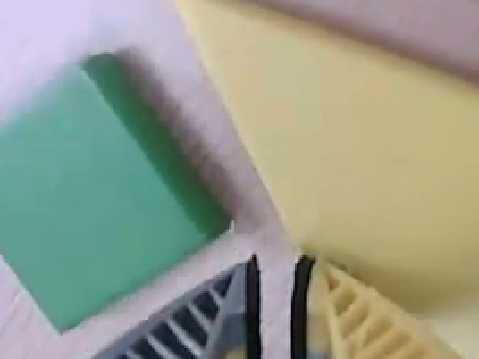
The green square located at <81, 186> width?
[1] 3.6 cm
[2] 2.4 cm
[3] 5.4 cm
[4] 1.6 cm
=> 1
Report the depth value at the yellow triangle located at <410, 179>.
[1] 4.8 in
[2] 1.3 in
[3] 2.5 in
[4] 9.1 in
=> 1
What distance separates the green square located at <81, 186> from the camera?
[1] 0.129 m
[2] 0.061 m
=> 1
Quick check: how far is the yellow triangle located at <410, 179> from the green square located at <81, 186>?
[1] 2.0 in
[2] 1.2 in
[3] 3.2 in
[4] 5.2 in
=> 1
